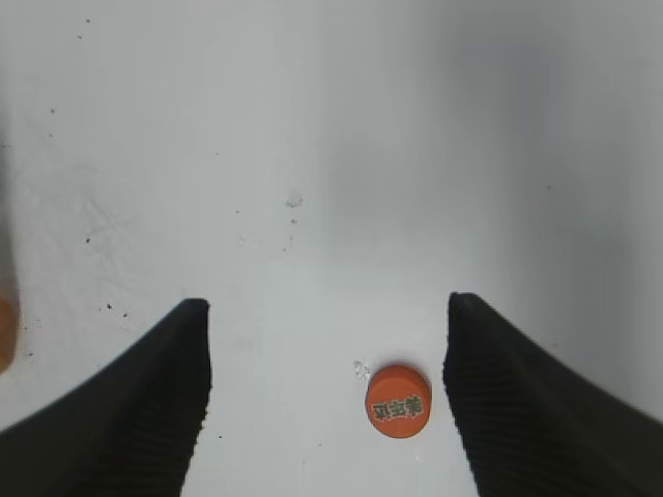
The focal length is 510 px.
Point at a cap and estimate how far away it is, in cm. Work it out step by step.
Pixel: (399, 396)
Opposite edges: (366, 401), (430, 401)
Size in pixels = 430 - 366 = 64 px
Actual size ≈ 2.8 cm
Depth = focal length × actual size / size in pixels = 510 × 2.8 / 64 = 22.3 cm
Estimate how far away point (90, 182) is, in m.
0.259
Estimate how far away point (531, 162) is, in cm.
21.5
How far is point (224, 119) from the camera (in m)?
0.241
